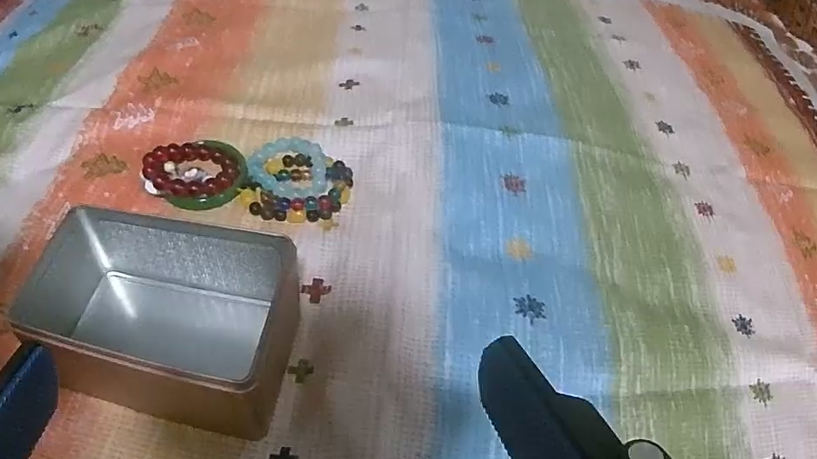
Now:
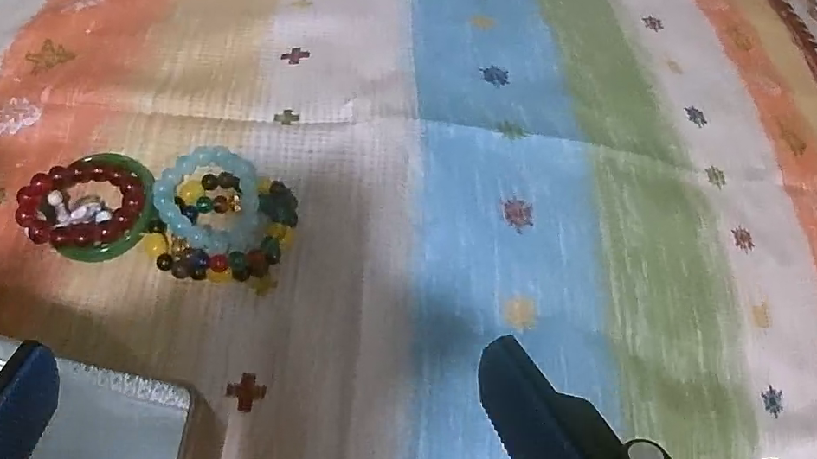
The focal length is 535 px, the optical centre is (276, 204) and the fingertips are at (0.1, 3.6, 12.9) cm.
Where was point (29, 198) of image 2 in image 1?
[153, 160]
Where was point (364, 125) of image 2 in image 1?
[400, 127]
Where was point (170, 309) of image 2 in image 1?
[259, 238]
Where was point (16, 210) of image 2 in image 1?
[142, 167]
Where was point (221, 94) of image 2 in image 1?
[295, 108]
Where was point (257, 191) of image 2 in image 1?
[324, 165]
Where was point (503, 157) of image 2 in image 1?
[504, 150]
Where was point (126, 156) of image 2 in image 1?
[224, 142]
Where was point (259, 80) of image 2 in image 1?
[323, 100]
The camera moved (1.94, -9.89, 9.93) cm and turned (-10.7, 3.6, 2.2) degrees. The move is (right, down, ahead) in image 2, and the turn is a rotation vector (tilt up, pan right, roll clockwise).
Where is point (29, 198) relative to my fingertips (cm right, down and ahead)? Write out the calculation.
In image 1: (153, 160)
Lens distortion: noticeable, but triangulation still works here
Corrected for the turn = (153, 160) rotated by (10.7, -3.6, -2.2) degrees = (109, 61)
Disparity in y = 61 - 198 = -137 px
Pixels from centre = 61 - 204 = -143 px
Depth = (focal length × move down - pixels from centre × move ahead) / disparity = (535 × (-9.89) - (-143) × 9.93) / (-137) = (-5291.15 - (-1419.99)) / (-137) = -3871.16 / (-137) = 28.3 cm
Right of the camera ≈ -14.1 cm
Down from the camera ≈ -0.3 cm
Offset = (right, down, depth) - fingertips = (-14.1, -0.3, 28.3) - (0.1, 3.6, 12.9) = (-14.2, -3.9, 15.4) cm
Is that point where the fingertips would close? no
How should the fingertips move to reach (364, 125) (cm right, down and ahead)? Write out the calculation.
In image 1: (400, 127)
Lens distortion: small
Corrected for the turn = (400, 127) rotated by (10.7, -3.6, -2.2) degrees = (365, 18)
Disparity in y = 18 - 125 = -107 px
Pixels from centre = 18 - 204 = -186 px
Depth = (focal length × move down - pixels from centre × move ahead) / disparity = (535 × (-9.89) - (-186) × 9.93) / (-107) = (-5291.15 - (-1846.98)) / (-107) = -3444.17 / (-107) = 32.2 cm
Right of the camera = (x - centre x) × depth / focal length = (364 - 276) × 32.2 / 535 = 5.3 cm
Down from the camera = (y - centre y) × depth / focal length = (125 - 204) × 32.2 / 535 = -4.8 cm
Offset = (right, down, depth) - fingertips = (5.3, -4.8, 32.2) - (0.1, 3.6, 12.9) = (5.2, -8.4, 19.3) cm
Is that point where the fingertips would close? no
